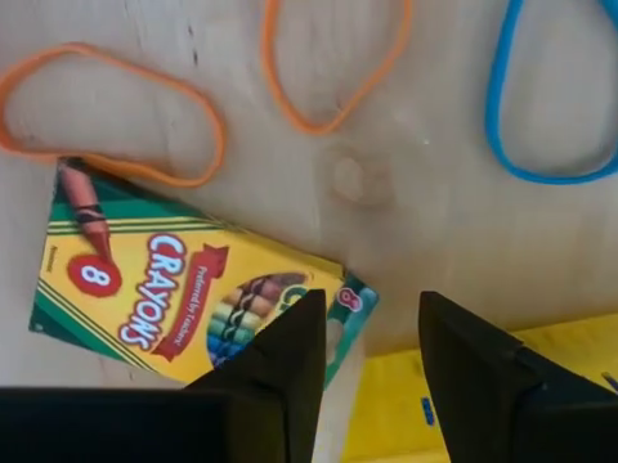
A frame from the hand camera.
Between the surface at (173, 48) and the crayon box near (166, 290), the nearer to the camera turns out to be the surface at (173, 48).
Between the surface at (515, 313) and the surface at (187, 39), the nearer to the camera turns out to be the surface at (187, 39).
The range from the camera to the surface at (106, 121) is 134 mm.
